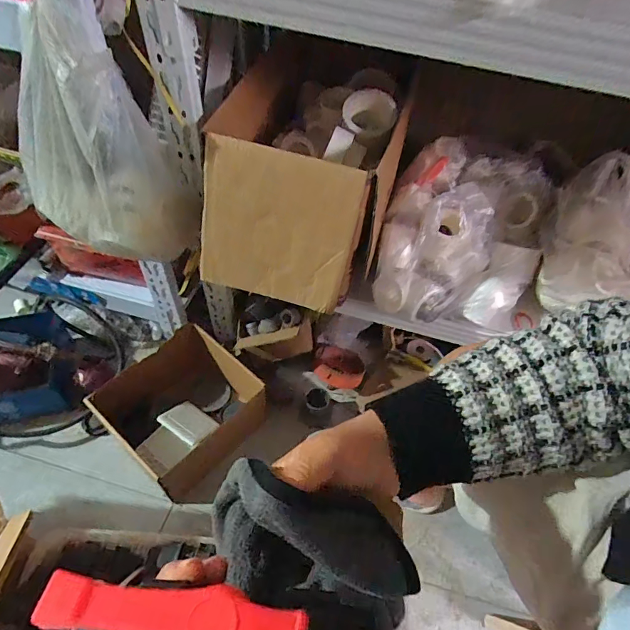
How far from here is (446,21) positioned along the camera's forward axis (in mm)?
418

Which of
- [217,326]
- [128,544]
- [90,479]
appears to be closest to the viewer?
[128,544]

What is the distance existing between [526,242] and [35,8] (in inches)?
31.19

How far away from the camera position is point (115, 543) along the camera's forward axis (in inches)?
23.42

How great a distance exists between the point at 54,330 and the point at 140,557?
507 millimetres

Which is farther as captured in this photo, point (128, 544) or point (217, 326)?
point (217, 326)

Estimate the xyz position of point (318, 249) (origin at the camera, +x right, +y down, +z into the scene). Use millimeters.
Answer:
(5, -81, 556)

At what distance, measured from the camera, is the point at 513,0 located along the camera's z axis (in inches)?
17.67

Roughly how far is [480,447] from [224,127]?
2.168 feet

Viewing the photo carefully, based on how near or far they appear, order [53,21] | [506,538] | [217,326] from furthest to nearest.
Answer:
[217,326], [53,21], [506,538]

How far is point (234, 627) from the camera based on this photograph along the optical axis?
0.152m

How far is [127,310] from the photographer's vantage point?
2.958ft

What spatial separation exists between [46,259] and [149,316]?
0.223m

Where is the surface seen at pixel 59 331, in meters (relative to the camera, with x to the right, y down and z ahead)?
(-0.525, 0.040, 0.886)

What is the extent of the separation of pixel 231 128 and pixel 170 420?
522 millimetres

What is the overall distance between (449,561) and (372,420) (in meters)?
0.588

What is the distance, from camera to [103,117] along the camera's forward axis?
1.748ft

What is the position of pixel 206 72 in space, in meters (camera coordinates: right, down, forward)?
(-0.154, -0.340, 0.637)

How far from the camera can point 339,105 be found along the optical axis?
73.6 cm

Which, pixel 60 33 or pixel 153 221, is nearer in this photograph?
pixel 60 33

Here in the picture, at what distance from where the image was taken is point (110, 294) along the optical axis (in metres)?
0.877

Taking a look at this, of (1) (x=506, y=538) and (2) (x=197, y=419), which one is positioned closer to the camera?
(1) (x=506, y=538)

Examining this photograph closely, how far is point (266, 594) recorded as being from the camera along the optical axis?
0.213 meters
